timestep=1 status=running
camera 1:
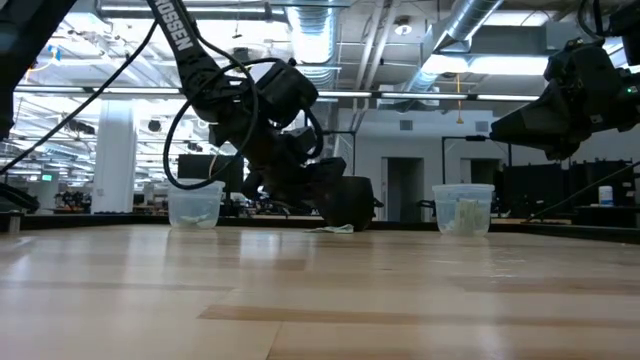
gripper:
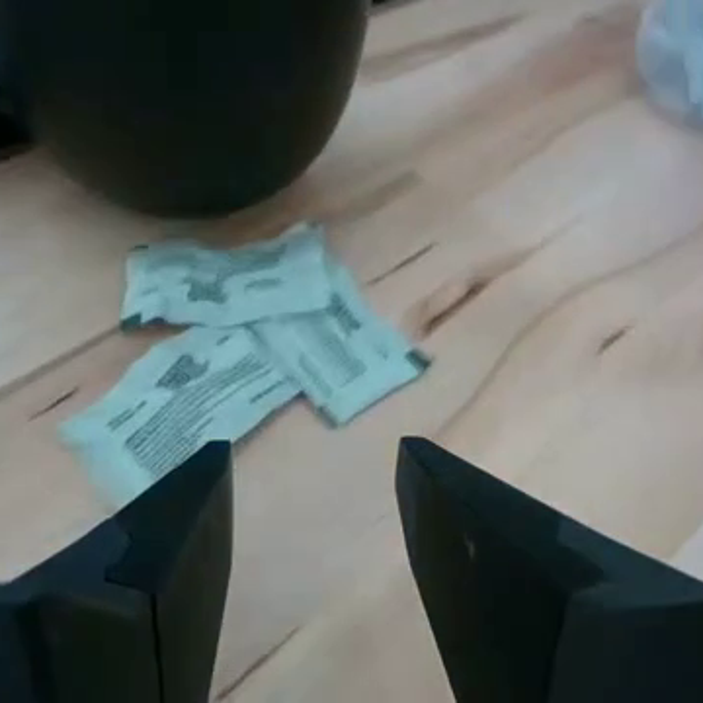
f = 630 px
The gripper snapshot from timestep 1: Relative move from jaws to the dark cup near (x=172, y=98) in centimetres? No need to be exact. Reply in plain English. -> Along the gripper's own axes, the dark cup near (x=172, y=98) is offset from the fingertips by 3cm to the left, 6cm up and 6cm forward.
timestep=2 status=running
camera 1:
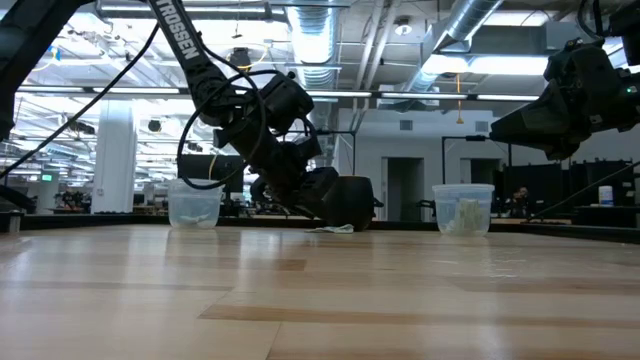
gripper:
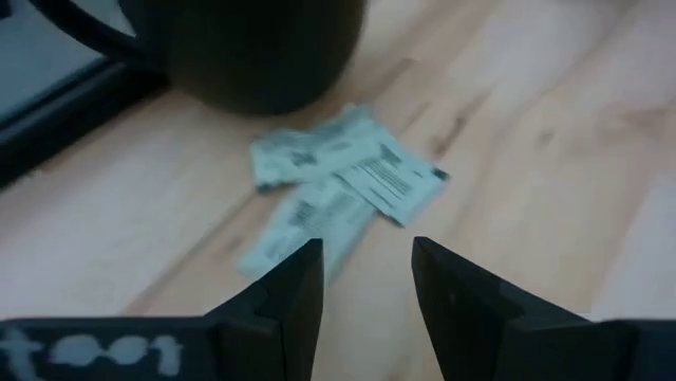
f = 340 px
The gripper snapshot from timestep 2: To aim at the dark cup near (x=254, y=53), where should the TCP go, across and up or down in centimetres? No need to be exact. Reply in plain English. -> The alignment correction needed for the dark cup near (x=254, y=53) in the tool frame is 4cm to the left and 6cm up.
